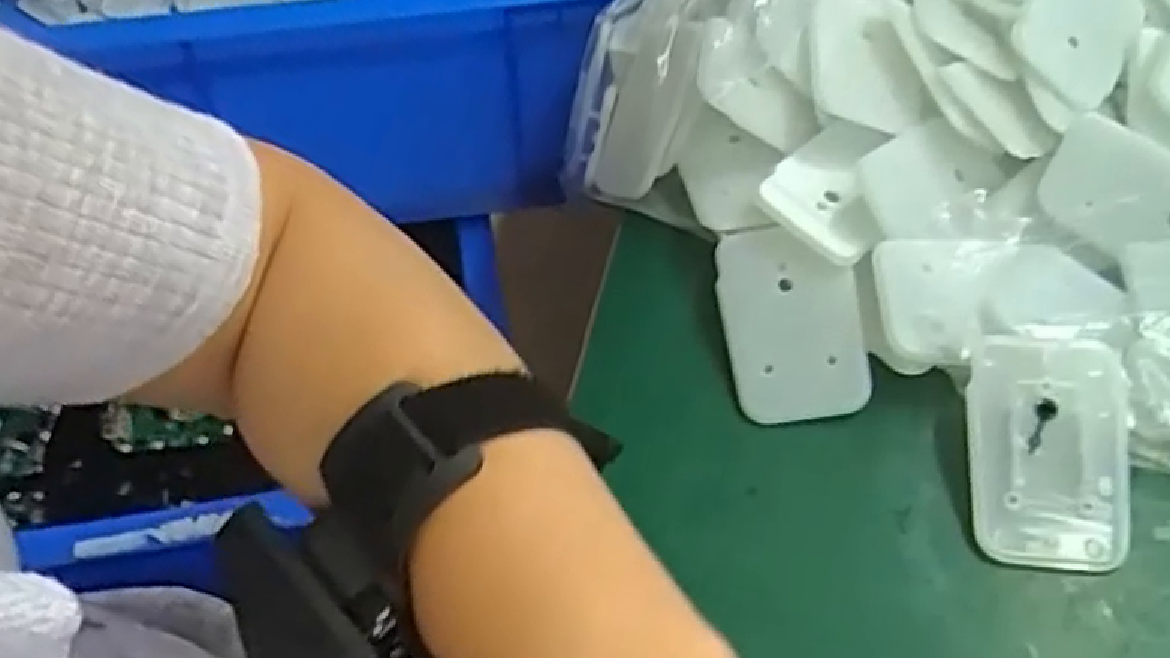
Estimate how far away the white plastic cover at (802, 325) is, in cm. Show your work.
Opposite edges: (775, 227), (807, 420)
True span ≈ 6.5 cm
Apparent span = √((807 − 775)² + (420 − 227)²) = 196 px
Focal length ≈ 1040 px
Depth = focal length × true span / apparent span = 1040 × 6.5 / 196 = 34.5 cm
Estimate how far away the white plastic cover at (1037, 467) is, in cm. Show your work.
Opposite edges: (1046, 339), (1046, 568)
True span ≈ 6.7 cm
Apparent span = 568 − 339 = 229 px
Depth = focal length × true span / apparent span = 1040 × 6.7 / 229 = 30.4 cm
